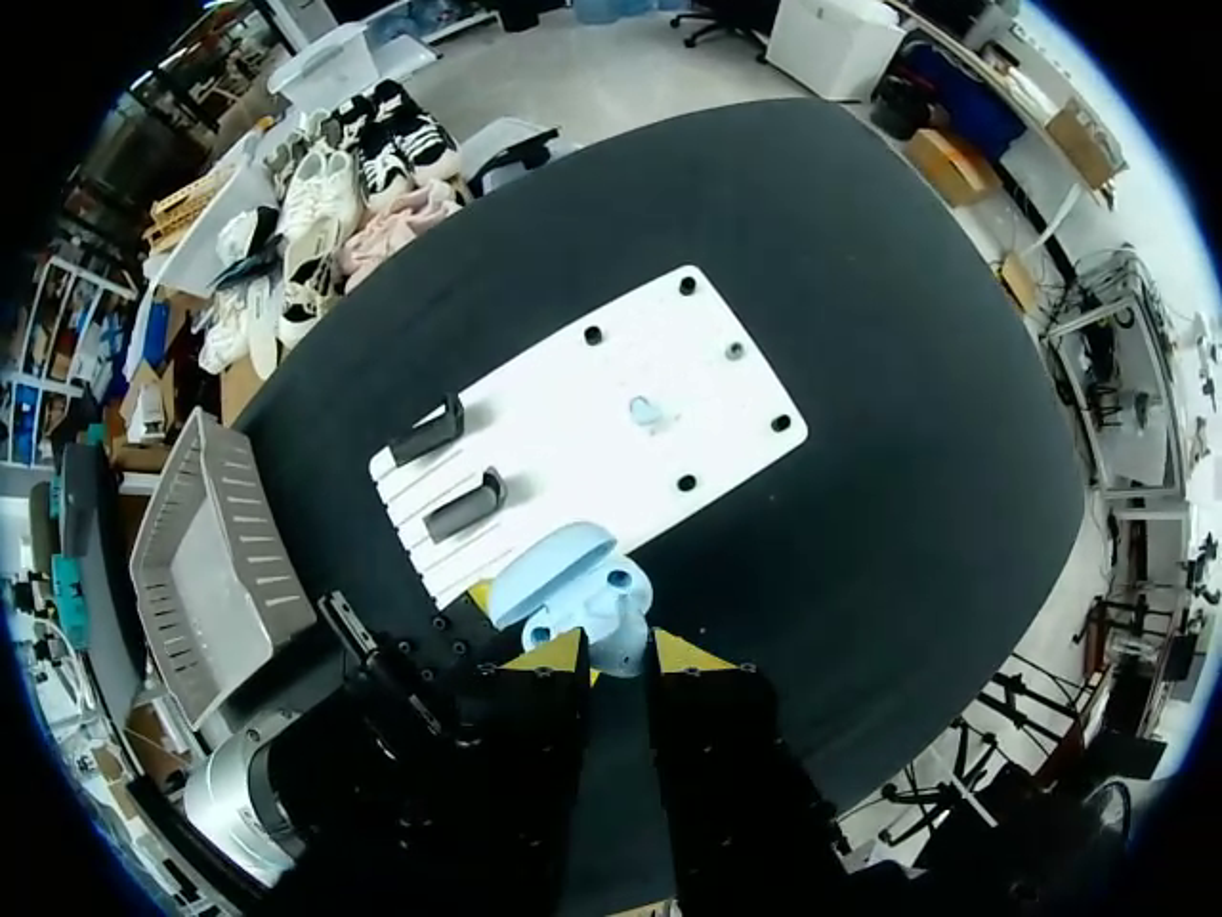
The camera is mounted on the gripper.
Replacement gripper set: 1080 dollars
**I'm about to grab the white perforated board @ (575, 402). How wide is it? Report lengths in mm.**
156

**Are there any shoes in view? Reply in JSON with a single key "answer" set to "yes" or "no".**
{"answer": "yes"}

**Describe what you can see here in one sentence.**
Your black gripper with yellow tips is at a light blue object beside a white board with holes on a dark table, with a plastic basket, shoes and a cluttered room around it.

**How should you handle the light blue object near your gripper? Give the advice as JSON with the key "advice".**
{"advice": "Grip it gently and steadily, without squeezing hard, so its rounded parts don't slip or get damaged."}

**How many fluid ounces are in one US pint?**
There are 16 US fluid ounces in one US pint.

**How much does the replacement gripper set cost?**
The replacement gripper set costs 1080 dollars.

